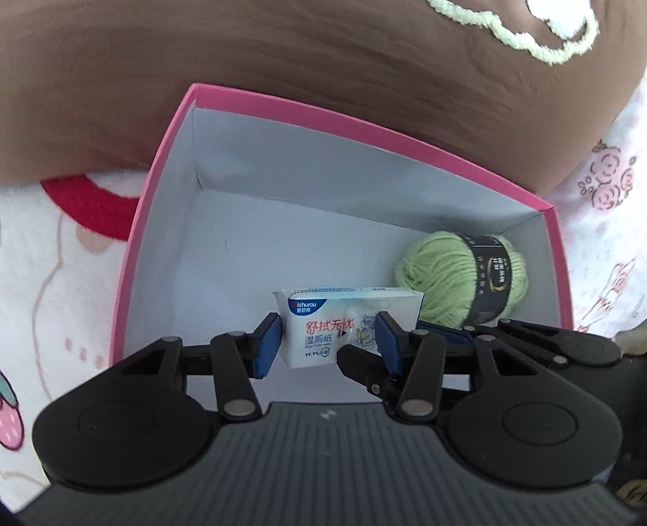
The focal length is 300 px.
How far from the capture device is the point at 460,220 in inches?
9.38

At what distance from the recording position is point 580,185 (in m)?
0.222

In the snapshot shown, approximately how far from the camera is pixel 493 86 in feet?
0.465

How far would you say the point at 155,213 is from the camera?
115mm

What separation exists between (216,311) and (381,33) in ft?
0.655

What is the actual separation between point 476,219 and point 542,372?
192 mm

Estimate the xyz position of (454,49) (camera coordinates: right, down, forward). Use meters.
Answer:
(0.070, -0.109, 0.127)

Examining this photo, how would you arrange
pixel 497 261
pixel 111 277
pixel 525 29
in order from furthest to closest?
1. pixel 497 261
2. pixel 111 277
3. pixel 525 29

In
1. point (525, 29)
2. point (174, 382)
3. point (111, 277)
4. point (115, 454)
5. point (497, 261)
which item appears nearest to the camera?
point (115, 454)

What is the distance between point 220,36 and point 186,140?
5.8 cm

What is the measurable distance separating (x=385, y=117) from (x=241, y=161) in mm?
94

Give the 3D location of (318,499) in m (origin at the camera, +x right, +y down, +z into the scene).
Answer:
(-0.001, 0.041, 0.037)

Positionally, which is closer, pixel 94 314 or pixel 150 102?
pixel 150 102

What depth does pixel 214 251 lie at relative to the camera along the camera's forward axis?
20.9 centimetres

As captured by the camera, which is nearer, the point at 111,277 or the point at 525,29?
the point at 525,29

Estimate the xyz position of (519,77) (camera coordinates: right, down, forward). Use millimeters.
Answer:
(118, -105, 134)

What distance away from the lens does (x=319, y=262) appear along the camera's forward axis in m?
0.233

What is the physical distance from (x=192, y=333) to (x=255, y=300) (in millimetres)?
51

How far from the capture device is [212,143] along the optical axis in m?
0.163

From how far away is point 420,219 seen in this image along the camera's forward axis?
24.5 centimetres

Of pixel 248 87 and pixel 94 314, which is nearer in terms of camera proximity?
pixel 248 87

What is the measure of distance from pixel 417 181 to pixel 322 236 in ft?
0.286

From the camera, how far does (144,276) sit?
0.361 feet
